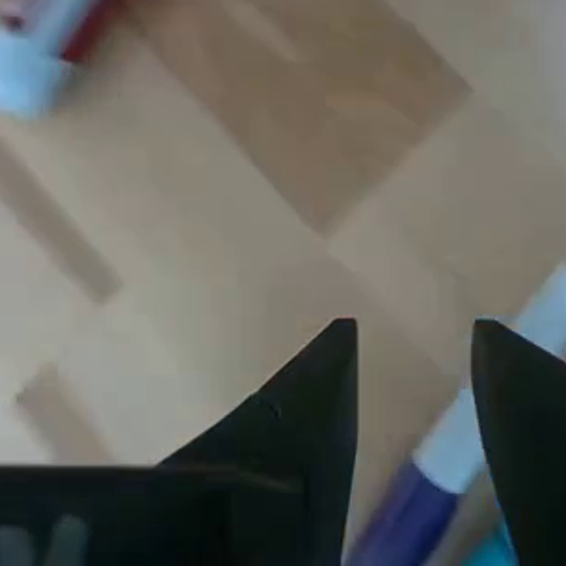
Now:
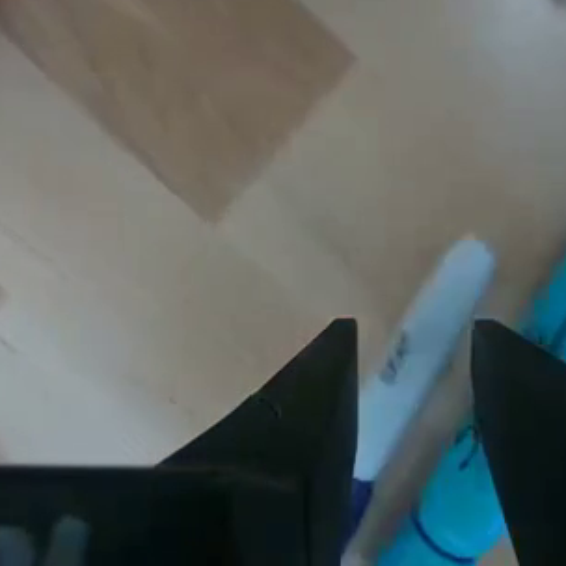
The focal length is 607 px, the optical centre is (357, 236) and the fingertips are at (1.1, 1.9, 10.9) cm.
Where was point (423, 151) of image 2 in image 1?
[531, 181]
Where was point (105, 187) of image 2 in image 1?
[225, 195]
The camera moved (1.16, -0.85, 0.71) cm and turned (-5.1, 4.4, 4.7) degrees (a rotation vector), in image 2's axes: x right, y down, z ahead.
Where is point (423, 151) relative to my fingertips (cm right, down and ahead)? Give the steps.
Same point in image 1: (531, 181)
Lens distortion: small
With the camera's turn undone = (531, 181) rotated by (5.1, -4.4, -4.7) degrees = (476, 115)
Shift in x = 476 − 423 = 53 px
Pixels from centre = 476 − 357 = 119 px
Depth = (focal length × move right − pixels from centre × move ahead) / shift = (607 × 1.16 − 119 × 0.71) / 53 = (704.12 − 84.49) / 53 = 619.63 / 53 = 11.7 cm
Right of the camera = (x − centre x) × depth / focal length = (423 − 357) × 11.7 / 607 = 1.3 cm
Down from the camera = (y − centre y) × depth / focal length = (151 − 236) × 11.7 / 607 = -1.6 cm
Offset = (right, down, depth) − fingertips = (1.3, -1.6, 11.7) − (1.1, 1.9, 10.9) = (0.2, -3.5, 0.8) cm
Between the fingers? no
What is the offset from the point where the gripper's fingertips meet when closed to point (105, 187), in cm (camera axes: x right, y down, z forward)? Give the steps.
Same point in image 1: (225, 195)
Lens distortion: small
With the camera's turn undone = (225, 195) rotated by (5.1, -4.4, -4.7) degrees = (168, 152)
Shift in x = 168 − 105 = 63 px
Pixels from centre = 168 − 357 = -189 px
Depth = (focal length × move right − pixels from centre × move ahead) / shift = (607 × 1.16 − (-189) × 0.71) / 63 = (704.12 − (-134.19)) / 63 = 838.31 / 63 = 13.3 cm
Right of the camera = (x − centre x) × depth / focal length = (105 − 357) × 13.3 / 607 = -5.5 cm
Down from the camera = (y − centre y) × depth / focal length = (187 − 236) × 13.3 / 607 = -1.1 cm
Offset = (right, down, depth) − fingertips = (-5.5, -1.1, 13.3) − (1.1, 1.9, 10.9) = (-6.6, -3.0, 2.4) cm
Between the fingers? no
